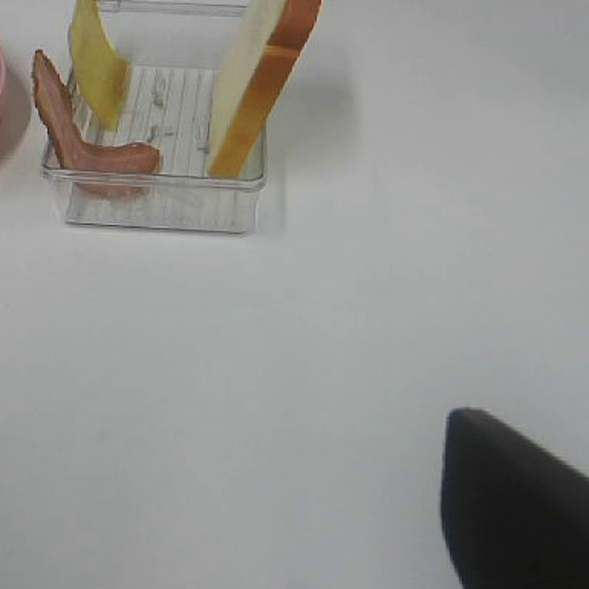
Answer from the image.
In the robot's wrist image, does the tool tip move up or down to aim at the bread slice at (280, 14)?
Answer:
up
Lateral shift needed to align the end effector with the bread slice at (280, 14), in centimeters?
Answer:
right: 5.3
